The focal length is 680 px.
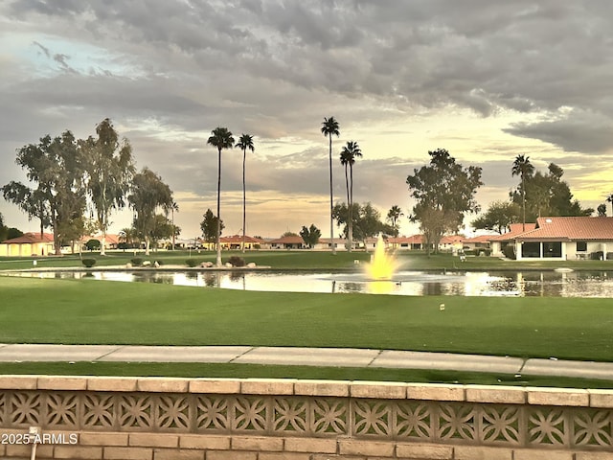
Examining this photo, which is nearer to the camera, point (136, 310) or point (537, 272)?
point (136, 310)

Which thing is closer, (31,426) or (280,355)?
(31,426)

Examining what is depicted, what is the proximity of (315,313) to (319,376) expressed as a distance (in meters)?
9.32

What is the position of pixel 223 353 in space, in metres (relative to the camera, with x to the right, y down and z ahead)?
(-1.58, 2.34, 12.90)

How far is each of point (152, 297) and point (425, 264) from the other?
53456 mm

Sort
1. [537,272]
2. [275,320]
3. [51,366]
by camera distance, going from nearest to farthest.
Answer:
1. [51,366]
2. [275,320]
3. [537,272]

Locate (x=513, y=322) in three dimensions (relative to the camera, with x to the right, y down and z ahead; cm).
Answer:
(531, 237, 1736)

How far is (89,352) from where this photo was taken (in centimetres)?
1314

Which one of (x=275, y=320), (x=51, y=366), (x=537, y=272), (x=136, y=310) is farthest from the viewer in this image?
(x=537, y=272)

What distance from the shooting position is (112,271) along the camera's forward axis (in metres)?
63.3

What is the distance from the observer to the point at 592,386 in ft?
32.6

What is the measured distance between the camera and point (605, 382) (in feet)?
33.4

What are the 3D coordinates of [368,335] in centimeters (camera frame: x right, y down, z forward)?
(139, 238, 1523)

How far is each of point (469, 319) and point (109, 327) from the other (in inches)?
368

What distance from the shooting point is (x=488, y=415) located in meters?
5.79

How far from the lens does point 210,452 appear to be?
6.09 m

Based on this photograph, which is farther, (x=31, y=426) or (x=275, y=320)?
(x=275, y=320)

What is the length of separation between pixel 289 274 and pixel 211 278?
8.76 metres

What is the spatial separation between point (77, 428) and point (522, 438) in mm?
4004

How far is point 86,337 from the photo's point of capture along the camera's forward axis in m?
15.0

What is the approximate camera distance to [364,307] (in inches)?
866

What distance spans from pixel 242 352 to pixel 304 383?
23.7ft

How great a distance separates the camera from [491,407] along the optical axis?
5.73 meters
